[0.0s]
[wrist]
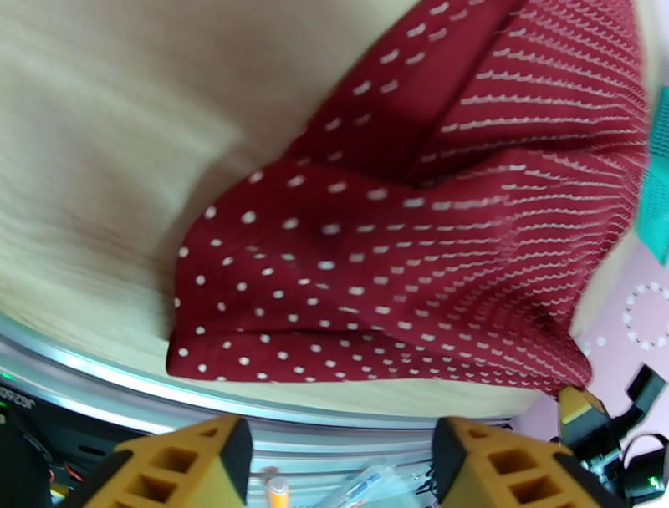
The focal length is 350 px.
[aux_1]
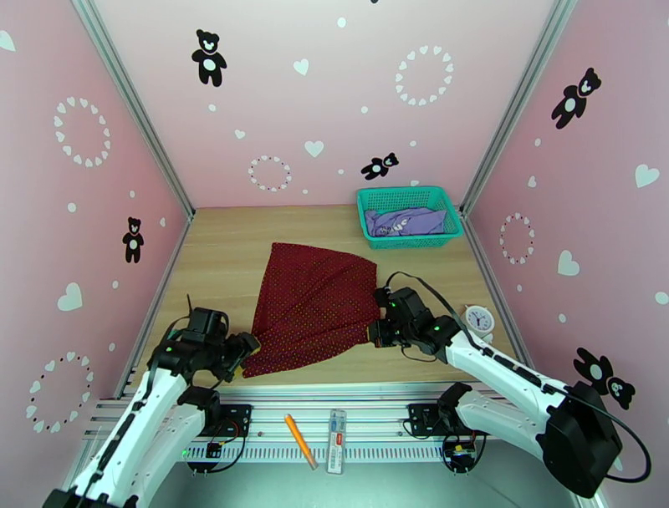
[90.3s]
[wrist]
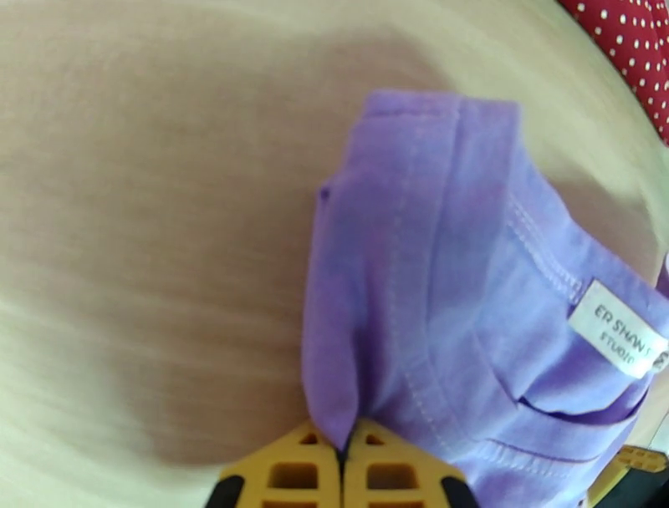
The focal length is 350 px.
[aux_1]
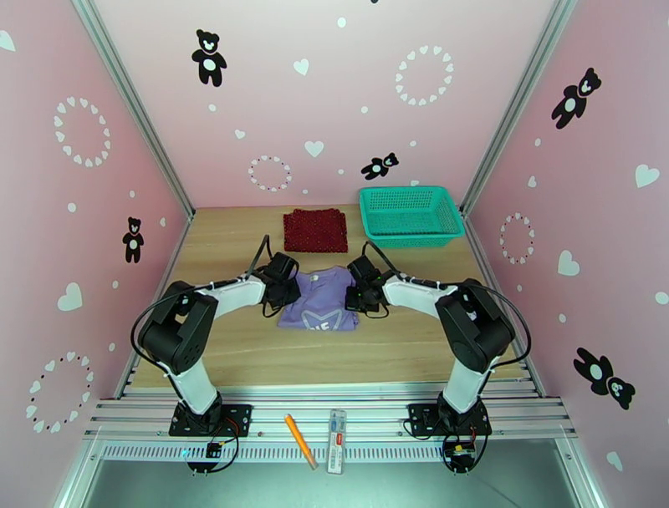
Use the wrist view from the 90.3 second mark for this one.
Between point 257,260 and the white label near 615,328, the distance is fifteen centimetres.
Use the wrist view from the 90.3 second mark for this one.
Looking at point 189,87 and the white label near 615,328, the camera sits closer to point 189,87.
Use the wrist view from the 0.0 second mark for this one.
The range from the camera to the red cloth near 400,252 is thirteen centimetres.
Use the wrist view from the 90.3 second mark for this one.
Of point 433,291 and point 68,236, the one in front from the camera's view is point 68,236.
